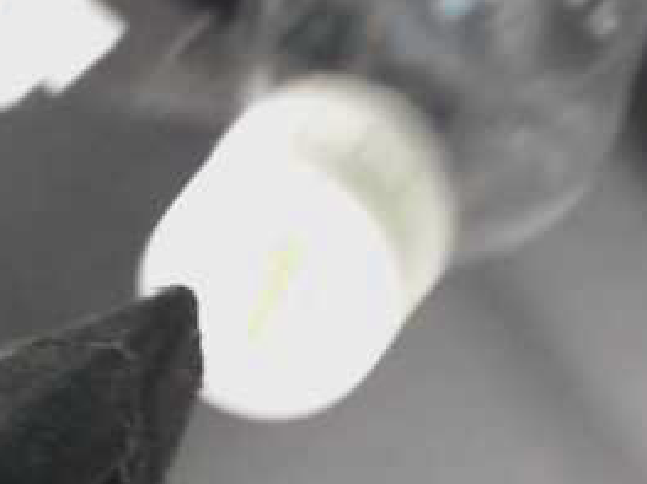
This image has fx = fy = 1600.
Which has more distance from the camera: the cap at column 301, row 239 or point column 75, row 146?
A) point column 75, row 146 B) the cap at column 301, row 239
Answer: A
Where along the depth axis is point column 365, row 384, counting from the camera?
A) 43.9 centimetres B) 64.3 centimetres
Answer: A
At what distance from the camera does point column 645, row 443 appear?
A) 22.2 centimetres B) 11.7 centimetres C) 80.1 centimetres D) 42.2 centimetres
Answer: D
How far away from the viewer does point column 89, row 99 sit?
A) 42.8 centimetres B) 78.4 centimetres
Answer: A
